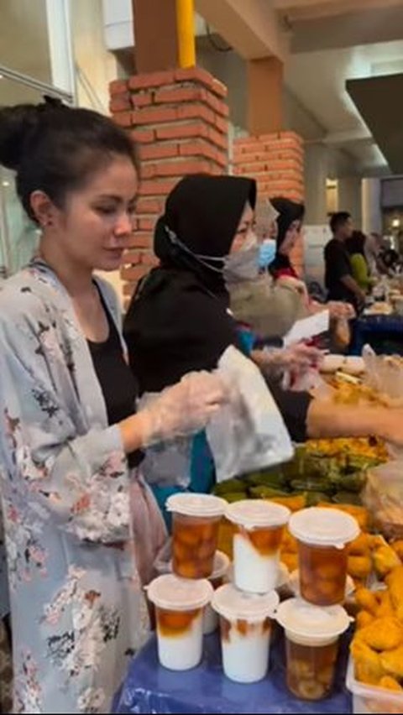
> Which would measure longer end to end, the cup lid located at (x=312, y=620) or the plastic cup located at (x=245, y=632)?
the plastic cup
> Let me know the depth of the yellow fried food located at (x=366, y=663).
1.52 m
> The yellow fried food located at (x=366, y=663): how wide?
0.06 m
